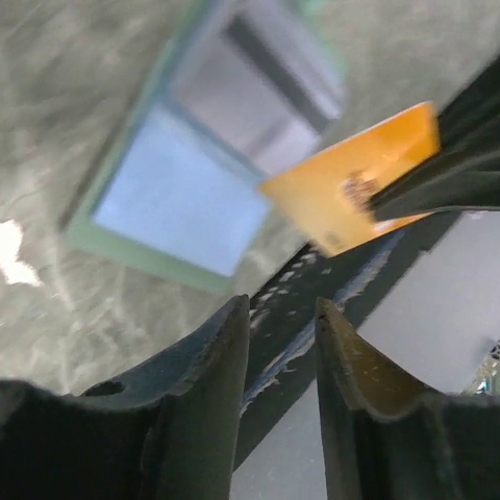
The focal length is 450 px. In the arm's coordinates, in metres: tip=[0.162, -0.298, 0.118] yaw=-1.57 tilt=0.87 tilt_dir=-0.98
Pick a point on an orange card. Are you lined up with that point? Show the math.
Orange card: at (321, 192)
Where the gripper would land if lowered vertically: (141, 224)
Error right in the picture ≈ 0.022 m
Error up in the picture ≈ 0.034 m
Picture right, in the arm's axes = (cos(yaw), sin(yaw)) = (cos(-1.57), sin(-1.57)) = (0.001, -1.000)
Picture up, in the arm's axes = (-sin(yaw), cos(yaw)) = (1.000, 0.001)
Move = error right · picture right + error up · picture up = 0.022 · (0.001, -1.000) + 0.034 · (1.000, 0.001) = (0.034, -0.022) m
Goal = tip + move = (0.162, -0.298) + (0.034, -0.022) = (0.196, -0.320) m
Length of the move = √(0.034² + (-0.022)²) = 0.040 m
Lined up (within 0.02 m)? 0.040 ≥ 0.02, so no
